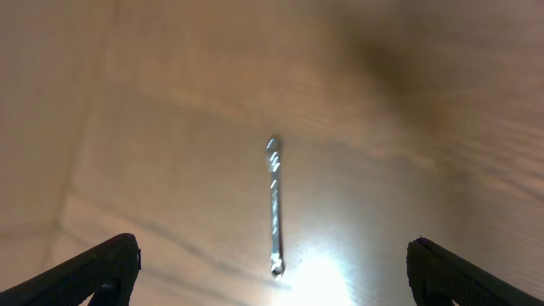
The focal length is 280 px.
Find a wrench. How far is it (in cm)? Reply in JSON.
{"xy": [274, 145], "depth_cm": 34.5}
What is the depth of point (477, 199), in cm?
28.7
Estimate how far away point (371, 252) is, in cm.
31.3
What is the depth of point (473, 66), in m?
0.291
